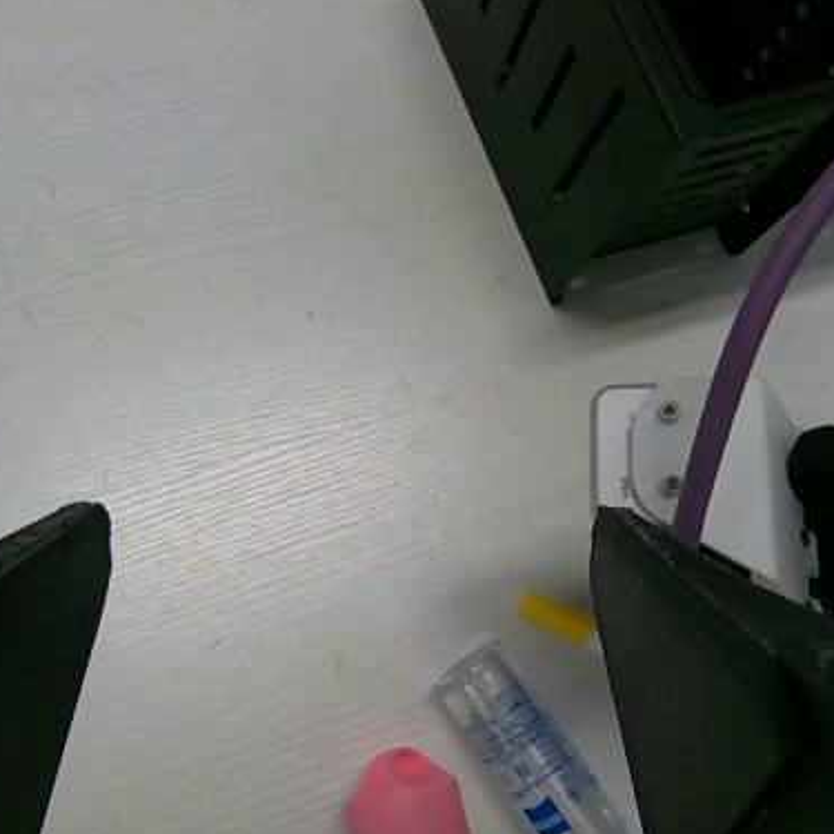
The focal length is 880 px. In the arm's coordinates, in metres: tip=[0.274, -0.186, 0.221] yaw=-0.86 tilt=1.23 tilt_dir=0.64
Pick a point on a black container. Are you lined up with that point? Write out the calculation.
Black container: pixel (668, 52)
Going straight down, the gripper lands at: (272, 641)
Error right in the picture ≈ 0.118 m
Error up in the picture ≈ 0.183 m
Picture right, in the arm's axes = (cos(yaw), sin(yaw)) = (cos(-0.86), sin(-0.86)) = (0.652, -0.758)
Picture up, in the arm's axes = (-sin(yaw), cos(yaw)) = (0.758, 0.652)
Move = error right × picture right + error up × picture up = 0.118 × (0.652, -0.758) + 0.183 × (0.758, 0.652) = (0.216, 0.030) m
Goal = tip + move = (0.274, -0.186) + (0.216, 0.030) = (0.490, -0.156) m
Length of the move = √(0.216² + 0.030²) = 0.218 m
Lined up (within 0.02 m)? 0.218 ≥ 0.02, so no
